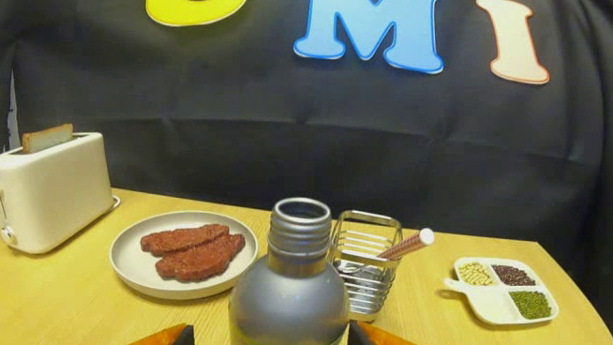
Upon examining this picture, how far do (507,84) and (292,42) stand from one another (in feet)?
1.58

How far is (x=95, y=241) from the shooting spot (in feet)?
1.27

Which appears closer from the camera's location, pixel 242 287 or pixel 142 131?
pixel 242 287

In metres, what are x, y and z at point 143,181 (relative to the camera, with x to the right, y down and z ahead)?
(-0.426, 0.016, 0.730)

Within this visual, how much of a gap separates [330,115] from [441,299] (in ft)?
1.50

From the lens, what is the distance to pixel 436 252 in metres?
0.43

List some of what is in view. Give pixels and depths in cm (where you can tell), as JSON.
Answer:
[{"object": "bottle", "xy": [288, 311], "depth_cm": 11.0}, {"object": "plate", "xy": [133, 264], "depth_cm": 33.4}, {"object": "wire rack", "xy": [365, 259]}, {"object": "toaster", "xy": [49, 188], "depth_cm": 34.9}]

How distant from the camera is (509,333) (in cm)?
24.9

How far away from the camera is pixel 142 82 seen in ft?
2.17

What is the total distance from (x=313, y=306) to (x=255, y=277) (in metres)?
0.03

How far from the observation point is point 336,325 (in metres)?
0.12

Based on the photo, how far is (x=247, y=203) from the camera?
705 mm

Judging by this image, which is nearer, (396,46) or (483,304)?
(483,304)

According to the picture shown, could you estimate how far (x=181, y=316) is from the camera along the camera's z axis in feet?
0.86

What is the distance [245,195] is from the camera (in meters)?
0.70

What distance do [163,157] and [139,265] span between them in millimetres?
438

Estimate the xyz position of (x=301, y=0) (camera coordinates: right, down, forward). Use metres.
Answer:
(0.000, -0.444, 0.584)

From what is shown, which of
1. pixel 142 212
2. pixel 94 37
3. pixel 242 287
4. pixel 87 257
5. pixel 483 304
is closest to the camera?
pixel 242 287
